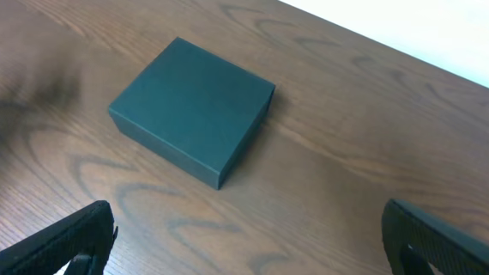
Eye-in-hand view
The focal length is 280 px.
Q: how much do we shift the wrist sideways to center the fingers on the whole box @ (193, 113)
A rough figure will do.
A: About 0.08 m left.
Q: In gripper-forward terms, how far away is the whole box @ (193, 113) from the tips? A rough figure will do.
A: Something like 0.32 m.
